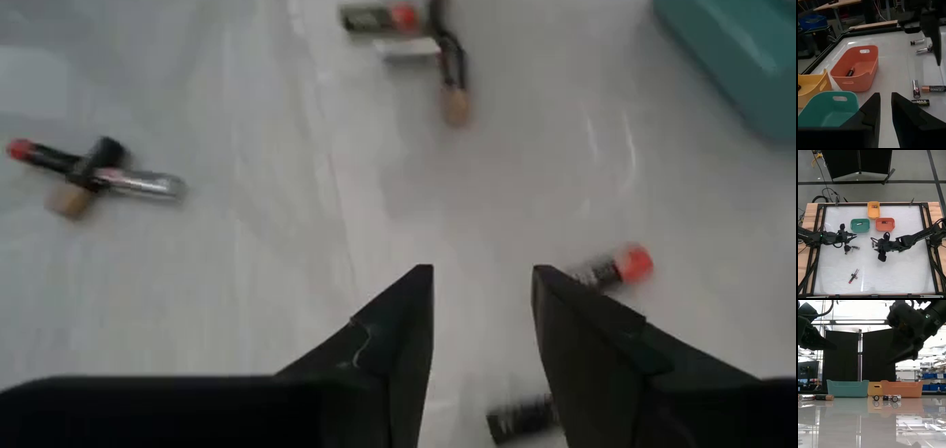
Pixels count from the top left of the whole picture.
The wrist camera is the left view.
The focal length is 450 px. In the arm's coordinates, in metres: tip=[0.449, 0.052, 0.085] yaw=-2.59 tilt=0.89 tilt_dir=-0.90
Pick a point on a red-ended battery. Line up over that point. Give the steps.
Red-ended battery: pixel (607, 269)
Going straight down, the gripper lands at: (495, 353)
Error right in the image ~ 0.048 m
Error up in the image ~ 0.030 m
Image right, in the arm's axes = (cos(yaw), sin(yaw)) = (cos(-2.59), sin(-2.59)) = (-0.852, -0.524)
Image up, in the arm's axes = (-sin(yaw), cos(yaw)) = (0.524, -0.852)
Move = error right * image right + error up * image up = 0.048 * (-0.852, -0.524) + 0.030 * (0.524, -0.852) = (-0.025, -0.051) m
New position = tip + move = (0.449, 0.052) + (-0.025, -0.051) = (0.424, 0.001) m
Distance to move = sqrt((-0.025)**2 + (-0.051)**2) = 0.057 m
Already lined up (within 0.02 m)? 0.057 >= 0.02, so no
